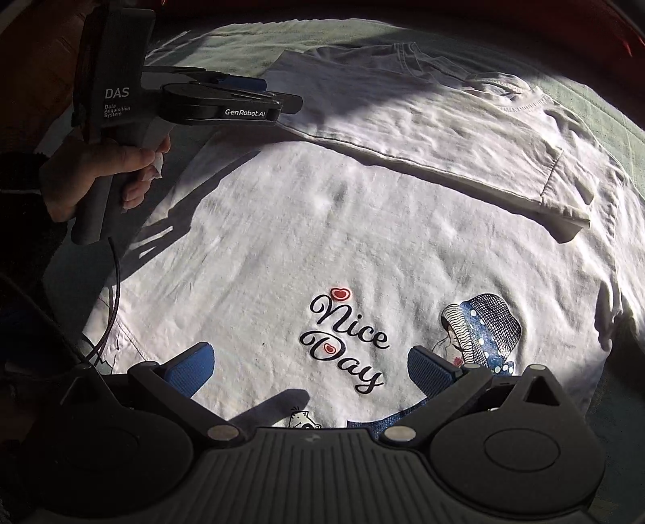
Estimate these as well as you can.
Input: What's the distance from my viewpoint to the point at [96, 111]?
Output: 127 millimetres
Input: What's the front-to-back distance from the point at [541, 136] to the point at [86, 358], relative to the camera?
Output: 78 millimetres
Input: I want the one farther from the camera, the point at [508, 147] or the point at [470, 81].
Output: the point at [470, 81]
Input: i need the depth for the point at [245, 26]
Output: 465 millimetres
